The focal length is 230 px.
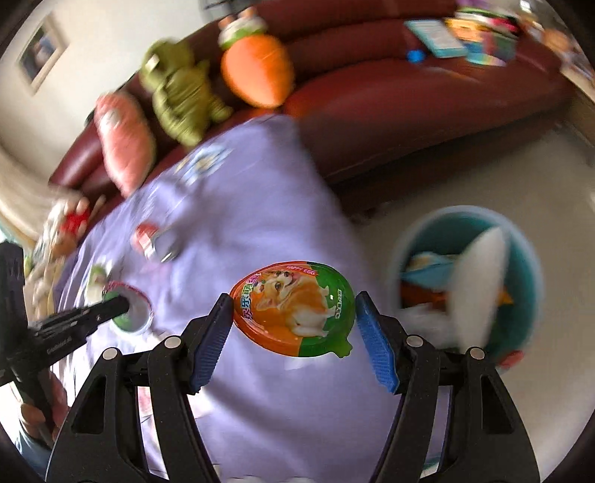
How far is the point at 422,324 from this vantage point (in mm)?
226

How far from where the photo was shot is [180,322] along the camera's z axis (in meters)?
0.248

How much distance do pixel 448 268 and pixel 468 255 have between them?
0.037 metres

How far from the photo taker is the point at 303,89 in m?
0.715

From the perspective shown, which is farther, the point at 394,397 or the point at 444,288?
the point at 444,288

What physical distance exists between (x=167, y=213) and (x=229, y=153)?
18.3 cm

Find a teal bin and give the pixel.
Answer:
[524,256]

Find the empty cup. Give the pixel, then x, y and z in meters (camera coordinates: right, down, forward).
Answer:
(137, 318), at (-0.141, 0.068, 0.160)

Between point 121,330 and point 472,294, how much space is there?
1.292ft

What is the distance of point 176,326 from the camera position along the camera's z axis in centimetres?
24.6

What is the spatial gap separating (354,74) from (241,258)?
792 mm

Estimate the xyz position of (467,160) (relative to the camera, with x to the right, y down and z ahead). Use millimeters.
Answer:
(593, -280, 603)

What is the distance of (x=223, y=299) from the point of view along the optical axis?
0.108 meters

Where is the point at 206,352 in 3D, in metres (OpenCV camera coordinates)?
(-0.035, 0.043, 0.076)

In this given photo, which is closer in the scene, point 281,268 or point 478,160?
point 281,268

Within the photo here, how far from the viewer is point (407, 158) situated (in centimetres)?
56.5

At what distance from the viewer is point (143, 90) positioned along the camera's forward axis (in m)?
0.721

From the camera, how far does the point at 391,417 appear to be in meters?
0.132
